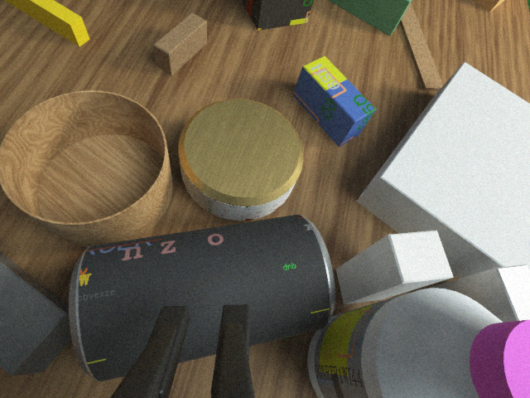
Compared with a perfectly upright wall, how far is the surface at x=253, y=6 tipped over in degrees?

about 0 degrees

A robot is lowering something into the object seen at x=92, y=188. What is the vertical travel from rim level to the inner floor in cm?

about 4.4 cm

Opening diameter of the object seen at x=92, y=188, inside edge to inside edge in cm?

about 8.7 cm

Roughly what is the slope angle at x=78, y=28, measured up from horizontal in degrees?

about 90 degrees

